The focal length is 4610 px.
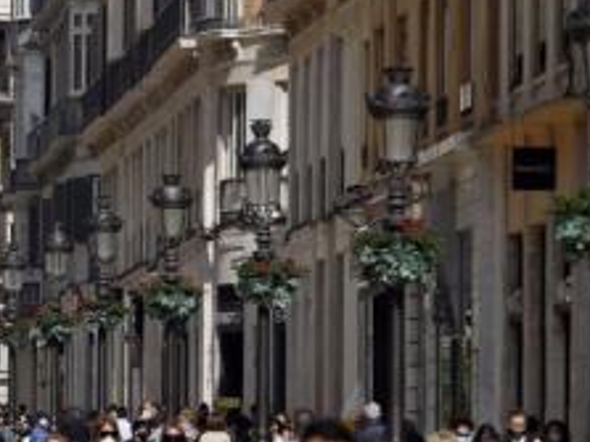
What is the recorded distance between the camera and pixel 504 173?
49.0 metres

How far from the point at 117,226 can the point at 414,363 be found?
12229 mm

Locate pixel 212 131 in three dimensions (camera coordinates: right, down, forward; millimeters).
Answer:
(-1358, -1490, 76437)

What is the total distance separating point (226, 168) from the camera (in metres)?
76.4

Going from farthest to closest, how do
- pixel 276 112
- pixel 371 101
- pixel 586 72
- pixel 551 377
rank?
pixel 276 112
pixel 551 377
pixel 371 101
pixel 586 72

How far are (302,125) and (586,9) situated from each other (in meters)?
38.9

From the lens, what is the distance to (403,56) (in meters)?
56.0

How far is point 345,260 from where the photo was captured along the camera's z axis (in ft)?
202

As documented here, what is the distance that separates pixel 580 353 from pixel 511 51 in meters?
4.57

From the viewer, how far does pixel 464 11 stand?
51.6 metres

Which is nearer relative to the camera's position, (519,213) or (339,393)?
(519,213)

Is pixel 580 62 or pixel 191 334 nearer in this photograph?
pixel 580 62

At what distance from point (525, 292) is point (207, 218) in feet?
96.5

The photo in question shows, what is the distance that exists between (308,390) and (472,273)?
45.8ft

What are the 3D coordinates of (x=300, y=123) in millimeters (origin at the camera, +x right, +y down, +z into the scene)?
(76, -1407, 66354)

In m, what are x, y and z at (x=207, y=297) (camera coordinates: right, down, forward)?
(-1.47, 1.29, 77.55)

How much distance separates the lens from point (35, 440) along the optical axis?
51.4m

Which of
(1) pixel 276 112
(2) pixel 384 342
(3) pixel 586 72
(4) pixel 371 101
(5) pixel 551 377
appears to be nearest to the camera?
(3) pixel 586 72

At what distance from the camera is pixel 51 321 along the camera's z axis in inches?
3079

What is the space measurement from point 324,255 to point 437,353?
9.76 metres

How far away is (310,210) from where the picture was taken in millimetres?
64918

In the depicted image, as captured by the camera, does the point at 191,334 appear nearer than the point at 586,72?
No

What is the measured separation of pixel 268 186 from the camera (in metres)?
45.5
